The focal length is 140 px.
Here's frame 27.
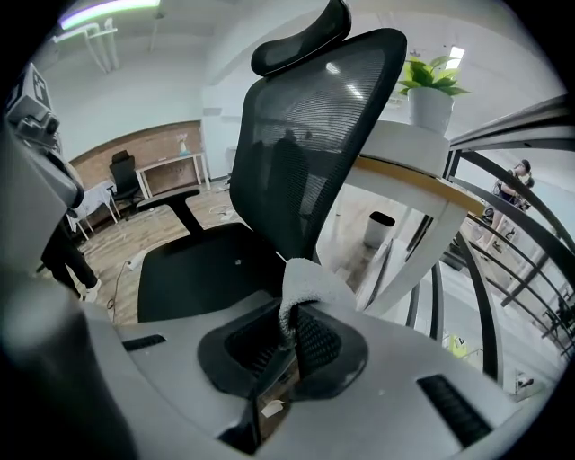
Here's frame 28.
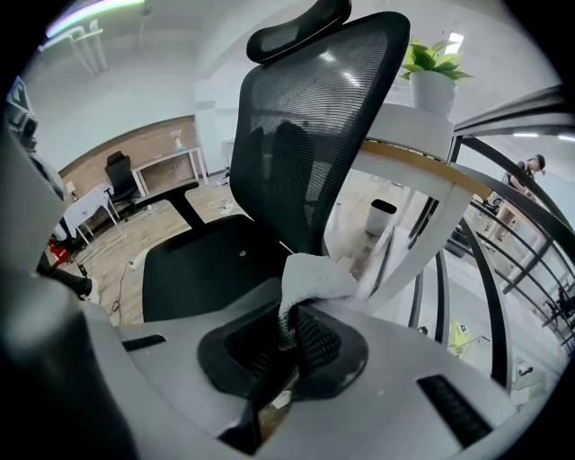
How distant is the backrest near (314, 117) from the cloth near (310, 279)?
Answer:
24.9 centimetres
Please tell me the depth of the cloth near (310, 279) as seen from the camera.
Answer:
10.7 centimetres
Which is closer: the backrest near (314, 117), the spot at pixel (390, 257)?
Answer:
the backrest near (314, 117)
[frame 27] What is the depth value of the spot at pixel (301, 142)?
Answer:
22.4 centimetres
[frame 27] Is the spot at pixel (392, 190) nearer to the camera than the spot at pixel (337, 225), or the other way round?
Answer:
the spot at pixel (392, 190)
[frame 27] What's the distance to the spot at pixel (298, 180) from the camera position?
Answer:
24.0 centimetres
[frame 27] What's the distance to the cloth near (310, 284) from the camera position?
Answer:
9.9 centimetres
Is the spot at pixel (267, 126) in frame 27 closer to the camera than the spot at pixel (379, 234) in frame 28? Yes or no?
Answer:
yes
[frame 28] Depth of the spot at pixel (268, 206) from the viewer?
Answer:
34.7 centimetres
